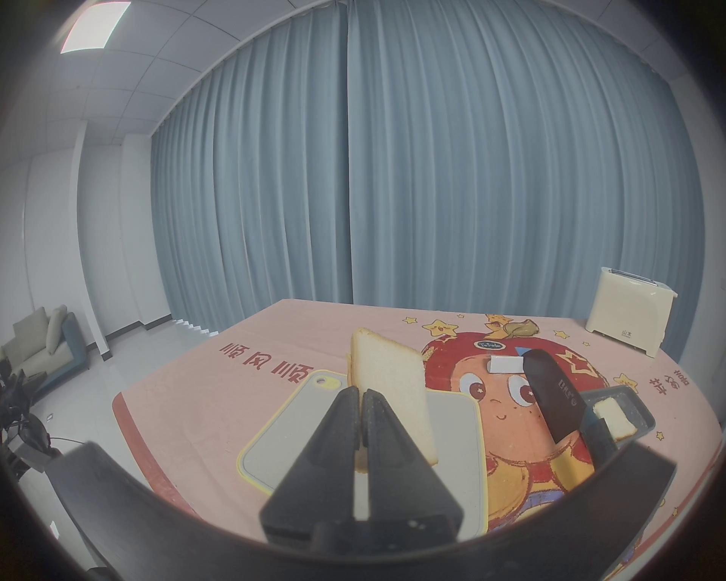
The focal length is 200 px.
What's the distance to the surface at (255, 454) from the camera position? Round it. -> It's about 0.17m away.
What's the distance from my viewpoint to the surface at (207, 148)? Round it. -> Depth: 1.20m.
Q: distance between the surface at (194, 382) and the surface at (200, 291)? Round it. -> My estimate is 2.05m.
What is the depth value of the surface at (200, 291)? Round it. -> The surface at (200, 291) sits about 1.73m away.
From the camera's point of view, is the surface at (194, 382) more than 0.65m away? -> No
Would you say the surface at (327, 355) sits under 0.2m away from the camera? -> No
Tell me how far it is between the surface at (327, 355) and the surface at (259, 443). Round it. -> Around 0.20m, point to point.
